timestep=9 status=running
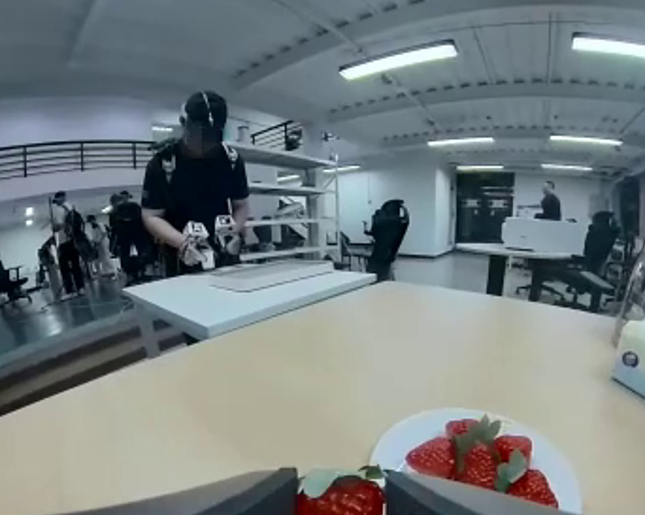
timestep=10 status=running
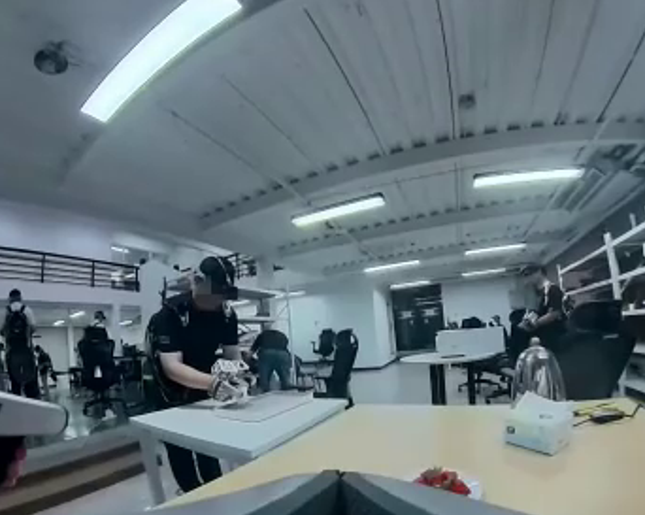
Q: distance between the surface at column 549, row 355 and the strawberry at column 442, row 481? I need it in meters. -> Roughly 0.497m
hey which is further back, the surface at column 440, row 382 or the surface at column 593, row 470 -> The surface at column 440, row 382
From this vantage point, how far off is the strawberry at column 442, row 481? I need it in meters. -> Roughly 0.345m
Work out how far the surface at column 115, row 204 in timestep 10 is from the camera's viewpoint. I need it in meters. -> Roughly 3.023m
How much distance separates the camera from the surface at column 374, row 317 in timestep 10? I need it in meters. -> Roughly 4.968m
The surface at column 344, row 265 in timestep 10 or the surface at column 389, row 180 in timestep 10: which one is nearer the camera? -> The surface at column 389, row 180 in timestep 10
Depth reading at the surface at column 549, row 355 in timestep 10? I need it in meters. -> Roughly 0.596m
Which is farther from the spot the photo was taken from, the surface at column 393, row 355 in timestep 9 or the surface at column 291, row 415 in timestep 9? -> The surface at column 393, row 355 in timestep 9
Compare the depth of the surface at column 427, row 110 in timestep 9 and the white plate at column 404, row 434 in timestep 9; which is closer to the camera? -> The white plate at column 404, row 434 in timestep 9
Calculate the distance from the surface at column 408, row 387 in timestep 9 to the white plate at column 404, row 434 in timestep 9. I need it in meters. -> Roughly 0.093m
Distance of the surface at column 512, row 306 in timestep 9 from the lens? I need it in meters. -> Roughly 0.555m
